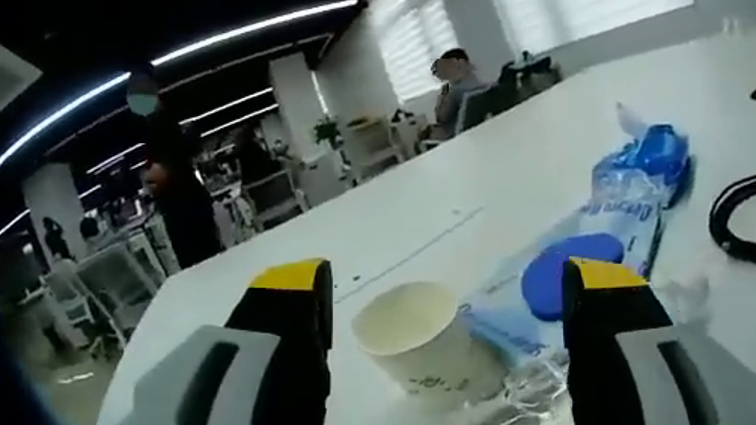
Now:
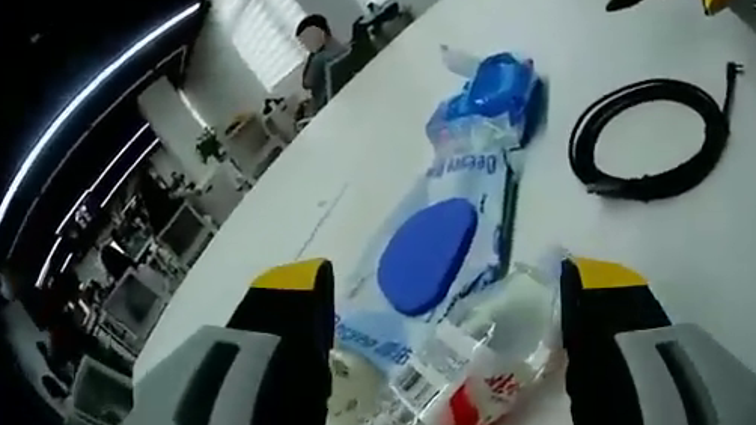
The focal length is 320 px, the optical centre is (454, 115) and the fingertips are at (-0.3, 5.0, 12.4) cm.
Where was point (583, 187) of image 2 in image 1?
[716, 245]
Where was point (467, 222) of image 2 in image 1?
[614, 255]
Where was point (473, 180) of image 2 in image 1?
[626, 222]
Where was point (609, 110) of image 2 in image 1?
[745, 191]
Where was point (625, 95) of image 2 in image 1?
out of view
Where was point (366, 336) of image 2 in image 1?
[497, 328]
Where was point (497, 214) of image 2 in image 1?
[644, 254]
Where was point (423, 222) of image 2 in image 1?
[572, 247]
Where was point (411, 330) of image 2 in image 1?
[546, 331]
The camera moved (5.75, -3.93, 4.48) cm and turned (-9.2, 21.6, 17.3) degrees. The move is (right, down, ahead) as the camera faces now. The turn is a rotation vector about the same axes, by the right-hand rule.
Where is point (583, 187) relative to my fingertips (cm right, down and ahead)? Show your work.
Same point in image 1: (716, 245)
Lens distortion: too large to triangulate
Depth by eye ≈ 23.0 cm
Right of the camera ≈ 10.0 cm
Down from the camera ≈ 5.6 cm
Offset = (right, down, depth) - fingertips = (10.0, 5.6, 23.0) - (-0.3, 5.0, 12.4) = (10.3, 0.6, 10.6) cm
Between the fingers? no
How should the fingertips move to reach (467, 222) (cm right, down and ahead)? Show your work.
Same point in image 1: (614, 255)
Lens distortion: too large to triangulate
Depth by eye ≈ 25.1 cm
Right of the camera ≈ 1.1 cm
Down from the camera ≈ 8.7 cm
Offset = (right, down, depth) - fingertips = (1.1, 8.7, 25.1) - (-0.3, 5.0, 12.4) = (1.4, 3.7, 12.7) cm
Between the fingers? no
